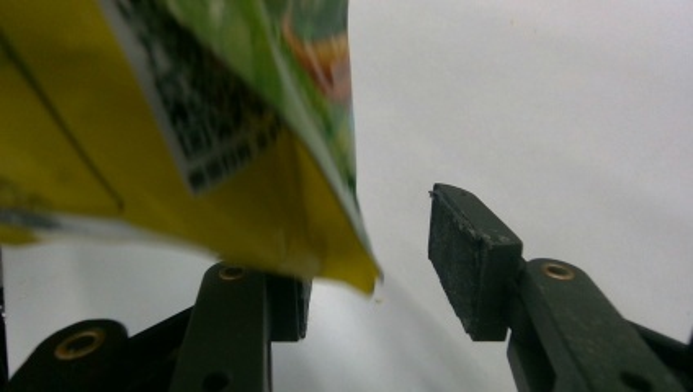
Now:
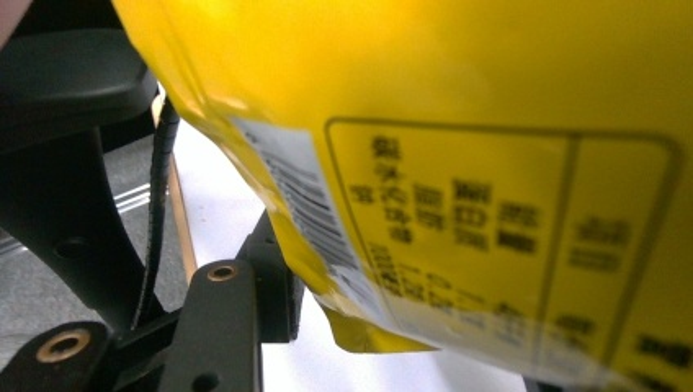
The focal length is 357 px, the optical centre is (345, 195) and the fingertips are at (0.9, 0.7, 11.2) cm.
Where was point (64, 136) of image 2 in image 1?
out of view
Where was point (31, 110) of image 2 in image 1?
out of view
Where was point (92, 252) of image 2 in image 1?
out of view
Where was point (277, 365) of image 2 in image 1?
out of view
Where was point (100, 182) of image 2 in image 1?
out of view
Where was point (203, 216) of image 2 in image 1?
[21, 293]
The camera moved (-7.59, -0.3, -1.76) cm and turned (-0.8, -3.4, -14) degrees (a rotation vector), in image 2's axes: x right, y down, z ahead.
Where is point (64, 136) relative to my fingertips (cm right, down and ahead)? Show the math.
In image 1: out of view, so can't triangulate
Depth: about 19.2 cm
Right of the camera: about -15.3 cm
Down from the camera: about -3.2 cm
Offset = (right, down, depth) - fingertips = (-15.3, -3.2, 19.2) - (0.9, 0.7, 11.2) = (-16.2, -3.9, 8.0) cm
If I closed now, would that point be between the fingertips? no
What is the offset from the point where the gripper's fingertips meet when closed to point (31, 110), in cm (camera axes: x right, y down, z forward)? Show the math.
In image 1: out of view, so can't triangulate
Depth: about 17.6 cm
Right of the camera: about -15.7 cm
Down from the camera: about -4.3 cm
Offset = (right, down, depth) - fingertips = (-15.7, -4.3, 17.6) - (0.9, 0.7, 11.2) = (-16.6, -5.0, 6.4) cm
If I closed now, would that point be between the fingertips? no
